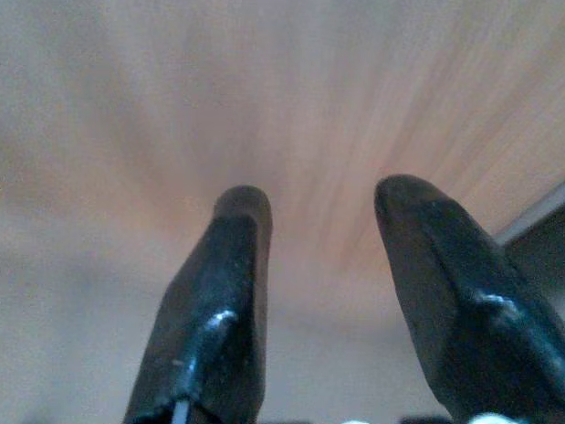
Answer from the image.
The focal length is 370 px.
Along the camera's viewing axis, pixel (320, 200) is 32.0 cm out.
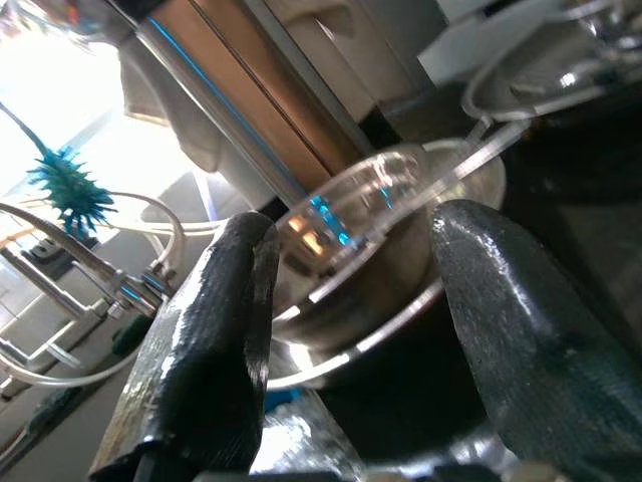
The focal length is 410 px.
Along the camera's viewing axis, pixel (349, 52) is 52.1 cm out.
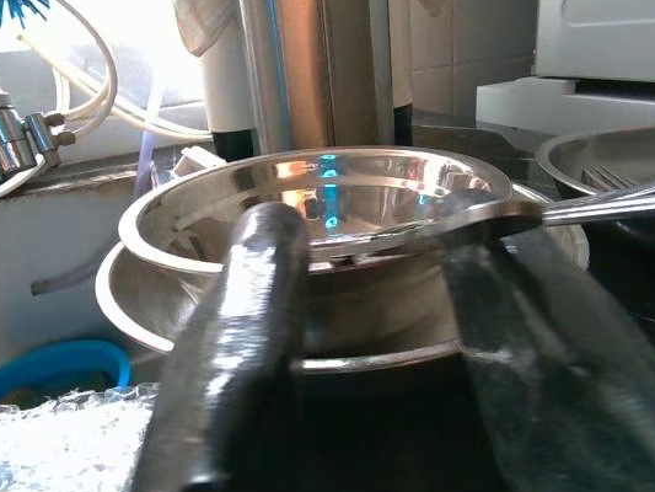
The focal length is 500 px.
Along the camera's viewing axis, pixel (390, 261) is 13.1 cm out.
